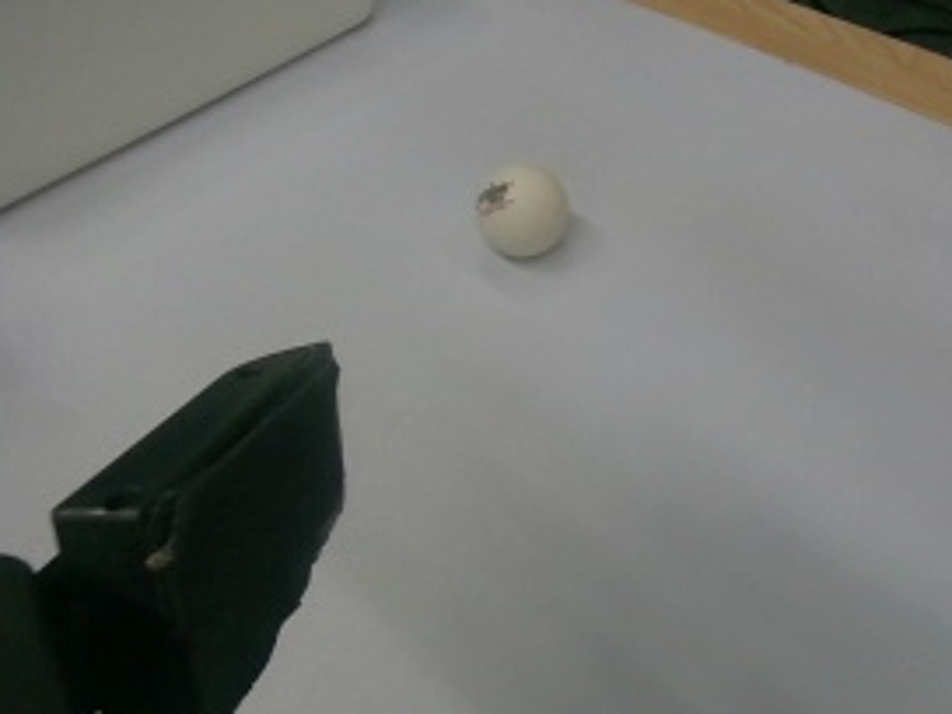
From this vantage point, how far off is the bin at (92, 29)? I need it in m. 0.344 metres
In the real world, how wide is the ball at (523, 208)? I need it in m. 0.037 metres
